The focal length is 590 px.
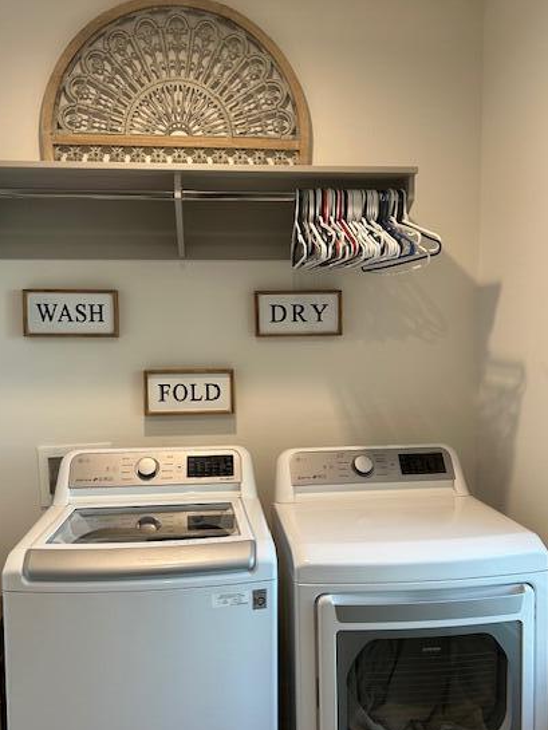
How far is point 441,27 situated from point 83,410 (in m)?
1.80

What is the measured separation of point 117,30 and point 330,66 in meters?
0.71

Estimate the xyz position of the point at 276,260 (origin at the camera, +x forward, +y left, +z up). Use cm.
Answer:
(206, -1, 36)

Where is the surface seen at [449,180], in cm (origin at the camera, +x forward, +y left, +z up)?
(211, -61, 65)

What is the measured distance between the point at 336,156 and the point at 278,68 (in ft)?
1.12

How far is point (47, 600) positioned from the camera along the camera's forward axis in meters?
1.28

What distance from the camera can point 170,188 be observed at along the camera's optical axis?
188 cm

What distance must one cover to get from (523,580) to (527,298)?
0.84 m

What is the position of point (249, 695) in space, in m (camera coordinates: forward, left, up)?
(1.34, 0.06, -0.76)

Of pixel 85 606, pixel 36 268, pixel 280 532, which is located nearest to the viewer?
pixel 85 606

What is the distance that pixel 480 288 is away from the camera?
212cm

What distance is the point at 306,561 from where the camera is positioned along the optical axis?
1.37 metres

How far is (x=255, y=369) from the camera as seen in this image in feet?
6.79

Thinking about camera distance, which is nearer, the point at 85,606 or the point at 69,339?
the point at 85,606

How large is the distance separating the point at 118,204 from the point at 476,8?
1.40 metres

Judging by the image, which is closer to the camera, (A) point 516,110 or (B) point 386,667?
(B) point 386,667

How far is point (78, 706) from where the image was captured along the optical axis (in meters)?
1.30

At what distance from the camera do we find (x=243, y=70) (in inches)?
78.7

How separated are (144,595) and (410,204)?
1.28 meters

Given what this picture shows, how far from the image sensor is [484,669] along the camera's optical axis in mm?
1463

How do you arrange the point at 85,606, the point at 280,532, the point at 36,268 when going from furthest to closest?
1. the point at 36,268
2. the point at 280,532
3. the point at 85,606

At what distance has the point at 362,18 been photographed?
2.05m

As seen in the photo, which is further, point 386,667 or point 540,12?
point 540,12
